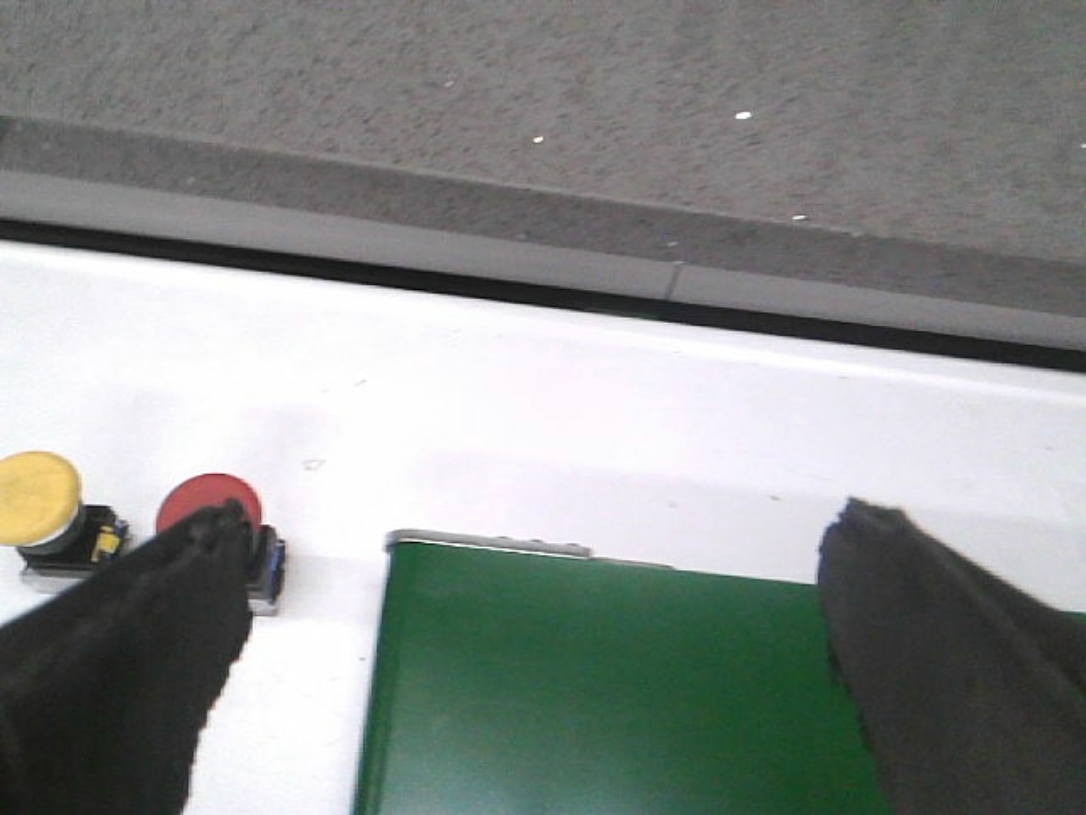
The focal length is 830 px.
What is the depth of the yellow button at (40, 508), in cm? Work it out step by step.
True size ≈ 3.5 cm
Edge pixels: (40, 452), (40, 542)
Apparent size = 542 − 452 = 90 px
Depth = focal length × true size ÷ apparent size = 830 × 3.5 ÷ 90 = 32.3 cm
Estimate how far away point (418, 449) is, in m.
0.420
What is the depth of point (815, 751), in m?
0.298
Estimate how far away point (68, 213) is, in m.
0.457
